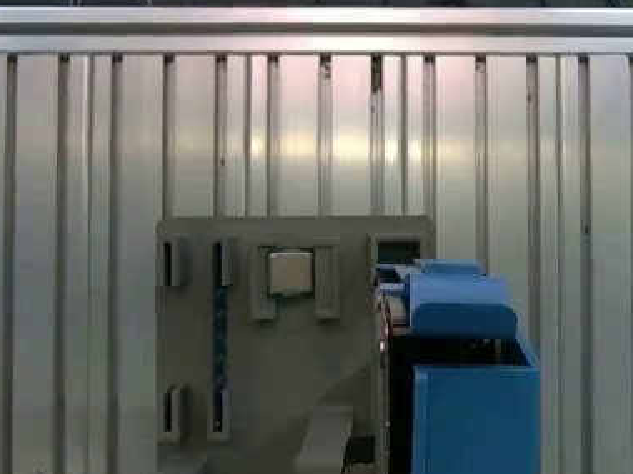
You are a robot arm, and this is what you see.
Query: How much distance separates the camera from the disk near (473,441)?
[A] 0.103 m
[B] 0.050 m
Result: A
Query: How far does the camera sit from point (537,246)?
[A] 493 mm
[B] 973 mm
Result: A
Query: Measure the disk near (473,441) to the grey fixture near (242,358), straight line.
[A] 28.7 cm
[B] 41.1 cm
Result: B
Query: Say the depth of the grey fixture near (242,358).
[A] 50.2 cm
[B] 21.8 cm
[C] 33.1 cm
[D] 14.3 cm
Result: A
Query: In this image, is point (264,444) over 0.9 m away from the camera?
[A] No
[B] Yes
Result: A
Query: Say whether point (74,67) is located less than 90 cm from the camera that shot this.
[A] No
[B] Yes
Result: B
